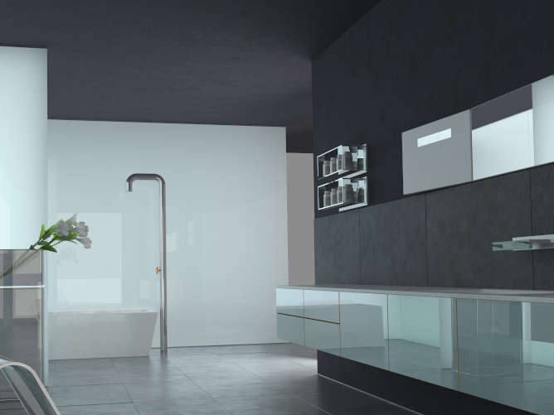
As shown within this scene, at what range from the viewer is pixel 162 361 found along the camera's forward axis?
33.3 ft

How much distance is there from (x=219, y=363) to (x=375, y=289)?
195 inches

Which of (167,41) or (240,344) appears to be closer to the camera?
(167,41)

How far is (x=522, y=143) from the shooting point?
487 cm

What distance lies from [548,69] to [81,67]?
19.8 feet

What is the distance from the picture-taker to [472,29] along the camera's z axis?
18.2 ft

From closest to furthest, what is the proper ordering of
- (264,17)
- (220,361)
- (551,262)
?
1. (551,262)
2. (264,17)
3. (220,361)

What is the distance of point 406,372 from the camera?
4830 mm

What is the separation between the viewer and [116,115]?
11786mm

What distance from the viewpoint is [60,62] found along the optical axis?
8.81 m

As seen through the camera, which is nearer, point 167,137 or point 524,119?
point 524,119

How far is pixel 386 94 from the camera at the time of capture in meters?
6.98

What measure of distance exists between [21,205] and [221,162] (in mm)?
5028

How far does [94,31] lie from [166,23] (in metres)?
0.81

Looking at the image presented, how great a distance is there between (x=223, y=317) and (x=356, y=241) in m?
5.29

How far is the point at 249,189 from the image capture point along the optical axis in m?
12.7

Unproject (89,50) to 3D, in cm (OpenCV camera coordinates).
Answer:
(-213, -179, 837)

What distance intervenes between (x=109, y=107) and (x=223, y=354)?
4.15 meters

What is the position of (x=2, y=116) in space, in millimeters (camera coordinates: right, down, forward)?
(-3027, -1005, 8005)

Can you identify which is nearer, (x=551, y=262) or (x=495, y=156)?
(x=551, y=262)

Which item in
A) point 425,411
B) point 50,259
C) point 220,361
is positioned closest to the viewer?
point 425,411

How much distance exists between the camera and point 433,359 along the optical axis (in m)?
4.49

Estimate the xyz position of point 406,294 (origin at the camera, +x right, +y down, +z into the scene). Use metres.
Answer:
(0.85, 0.57, 4.85)
